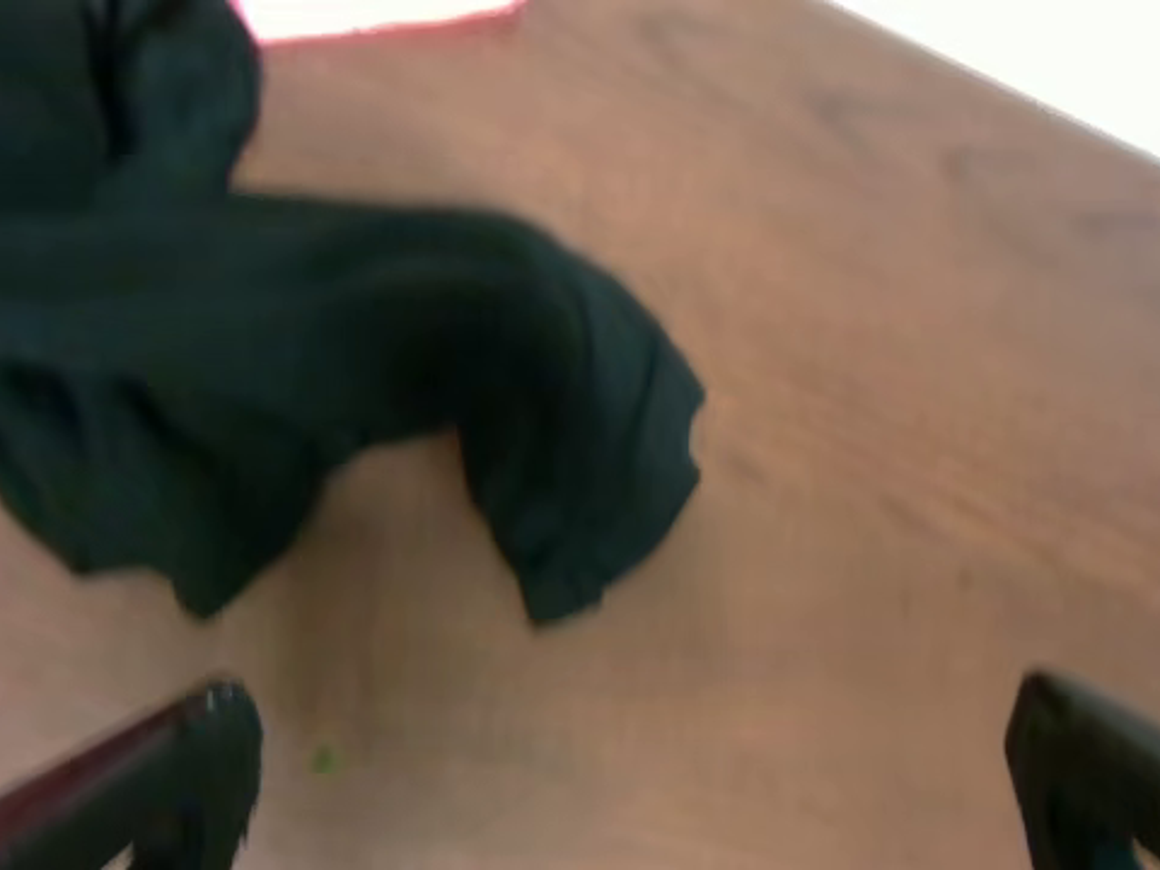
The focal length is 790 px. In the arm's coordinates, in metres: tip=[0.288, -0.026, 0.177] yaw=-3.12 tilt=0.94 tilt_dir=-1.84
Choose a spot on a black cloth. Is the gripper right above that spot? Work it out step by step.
Black cloth: at (167, 337)
Going straight down, the gripper lands at: (401, 763)
Gap right in the image ≈ -0.085 m
Gap up in the image ≈ 0.105 m
Image right, in the arm's axes = (cos(yaw), sin(yaw)) = (cos(-3.12), sin(-3.12)) = (-1.000, -0.022)
Image up, in the arm's axes = (-sin(yaw), cos(yaw)) = (0.022, -1.000)
Move = gap right × image right + gap up × image up = -0.085 × (-1.000, -0.022) + 0.105 × (0.022, -1.000) = (0.087, -0.103) m
Goal = tip + move = (0.288, -0.026) + (0.087, -0.103) = (0.375, -0.129) m
Length of the move = √(0.087² + (-0.103)²) = 0.135 m
Lined up (within 0.02 m)? 0.135 ≥ 0.02, so no
